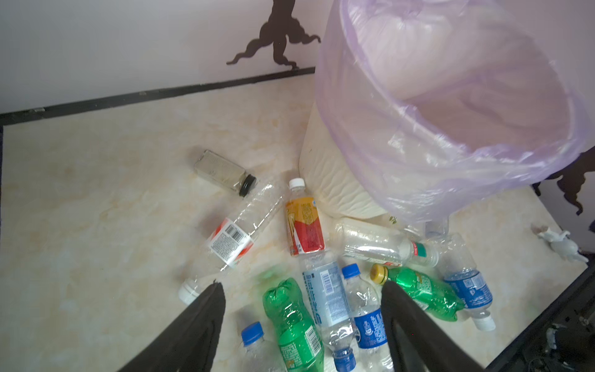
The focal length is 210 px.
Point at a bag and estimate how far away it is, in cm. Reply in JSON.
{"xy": [451, 114], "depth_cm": 34.5}
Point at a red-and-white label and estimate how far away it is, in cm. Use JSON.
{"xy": [230, 243], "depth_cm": 31.5}
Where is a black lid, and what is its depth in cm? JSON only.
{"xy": [251, 179], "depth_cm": 38.6}
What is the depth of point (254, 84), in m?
0.51
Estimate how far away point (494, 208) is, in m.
0.53
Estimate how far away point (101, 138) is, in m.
0.39
